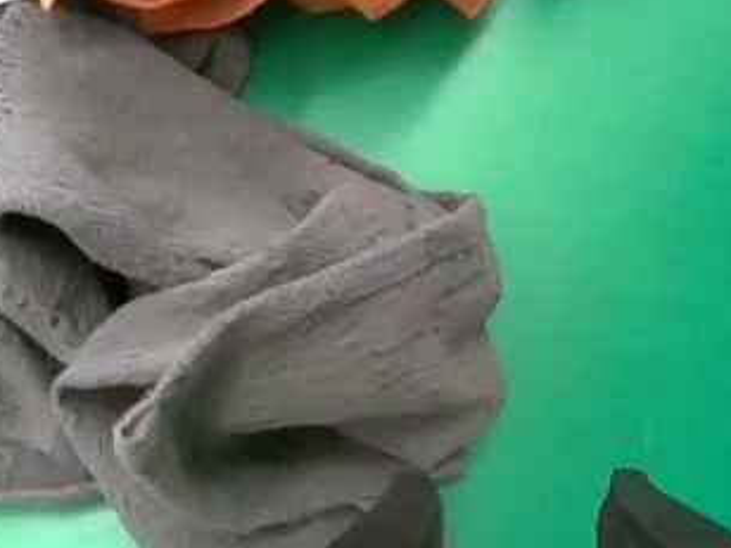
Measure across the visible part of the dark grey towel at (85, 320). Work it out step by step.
Actual size ≈ 20.4 cm
Opposite edges: (24, 501), (180, 40)
Size in the image = √((180 - 24)² + (501 - 40)²) = 487 px
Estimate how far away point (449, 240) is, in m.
0.255
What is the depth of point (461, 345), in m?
0.277
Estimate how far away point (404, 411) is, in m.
0.260
